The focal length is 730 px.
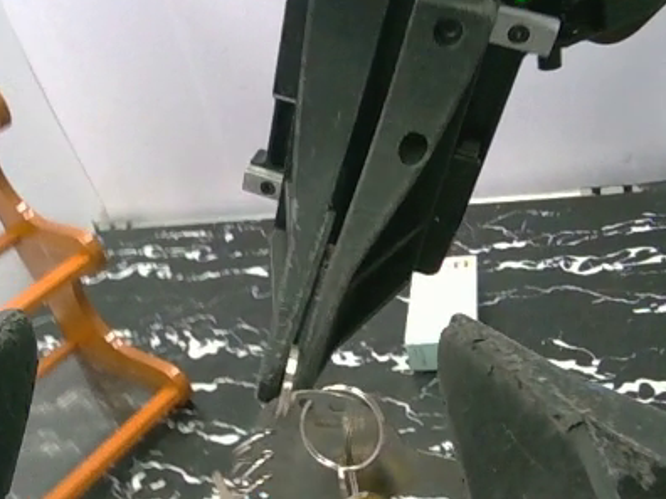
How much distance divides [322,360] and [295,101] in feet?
0.28

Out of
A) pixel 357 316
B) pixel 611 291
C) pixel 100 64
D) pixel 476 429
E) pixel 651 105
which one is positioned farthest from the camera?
pixel 100 64

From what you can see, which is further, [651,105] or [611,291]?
[651,105]

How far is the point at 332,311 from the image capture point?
20.6 cm

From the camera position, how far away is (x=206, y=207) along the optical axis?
3.220 ft

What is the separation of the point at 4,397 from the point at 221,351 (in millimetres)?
577

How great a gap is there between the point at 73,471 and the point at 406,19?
49.2cm

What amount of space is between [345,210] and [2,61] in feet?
2.68

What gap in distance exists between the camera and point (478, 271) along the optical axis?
705 mm

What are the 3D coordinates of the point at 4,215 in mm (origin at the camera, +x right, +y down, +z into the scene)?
(-302, -31, 636)

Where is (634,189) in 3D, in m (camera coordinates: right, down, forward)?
(0.305, -0.063, 0.782)

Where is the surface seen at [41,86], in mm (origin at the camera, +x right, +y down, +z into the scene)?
(-391, -219, 931)

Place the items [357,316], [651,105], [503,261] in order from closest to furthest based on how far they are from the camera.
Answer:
[357,316], [503,261], [651,105]

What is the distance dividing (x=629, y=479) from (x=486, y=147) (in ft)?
0.58

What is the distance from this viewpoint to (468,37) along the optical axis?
20.1 cm

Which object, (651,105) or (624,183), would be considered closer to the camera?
(651,105)

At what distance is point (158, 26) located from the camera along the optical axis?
0.84 m

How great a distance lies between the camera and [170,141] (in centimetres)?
93.4

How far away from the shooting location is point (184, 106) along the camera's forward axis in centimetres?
89.8

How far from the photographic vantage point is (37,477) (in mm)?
599

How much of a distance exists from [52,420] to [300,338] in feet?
1.75

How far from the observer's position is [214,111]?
0.89 meters

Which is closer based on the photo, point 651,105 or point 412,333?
point 412,333
